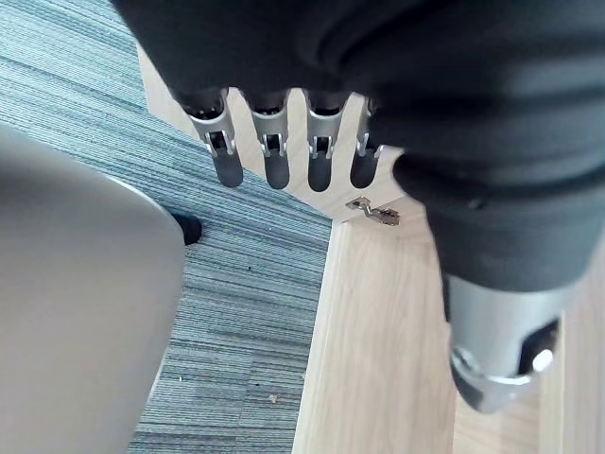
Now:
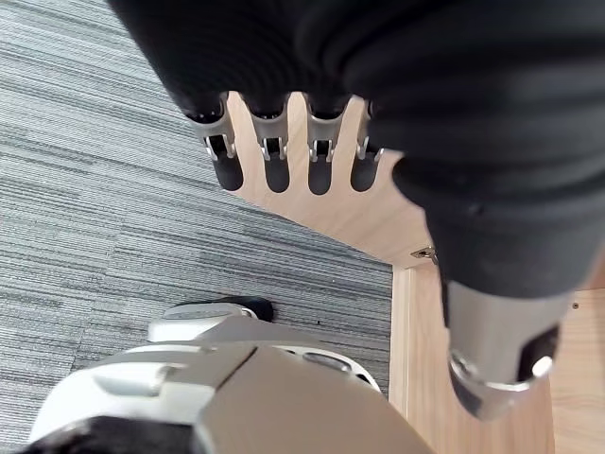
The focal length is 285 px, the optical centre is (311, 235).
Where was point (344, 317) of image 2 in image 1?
[277, 265]
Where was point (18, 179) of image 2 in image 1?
out of view
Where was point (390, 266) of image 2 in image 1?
[330, 220]
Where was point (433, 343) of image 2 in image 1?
[359, 295]
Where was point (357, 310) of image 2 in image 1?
[291, 260]
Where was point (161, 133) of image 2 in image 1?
[80, 38]
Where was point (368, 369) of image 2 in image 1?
[294, 316]
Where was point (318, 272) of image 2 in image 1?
[254, 219]
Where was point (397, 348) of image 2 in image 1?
[325, 299]
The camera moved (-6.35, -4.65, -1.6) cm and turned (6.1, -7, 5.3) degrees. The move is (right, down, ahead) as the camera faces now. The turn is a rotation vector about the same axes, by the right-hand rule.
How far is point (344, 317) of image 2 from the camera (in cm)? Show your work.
Match in image 1: (277, 265)
Lens distortion: small
With the camera's turn undone = (277, 265) rotated by (-6.1, 7, -5.3) degrees = (316, 297)
Parallax in x = 316 - 344 = -28 px
Pixels from centre = 316 - 311 = 5 px
Depth = (focal length × move right - pixels from centre × move ahead) / parallax = (285 × (-6.35) - 5 × (-1.6)) / (-28) = (-1809.75 - (-8)) / (-28) = -1801.75 / (-28) = 64.3 cm
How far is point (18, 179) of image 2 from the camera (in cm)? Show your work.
Match in image 1: out of view, so can't triangulate
Depth ≈ 53.9 cm
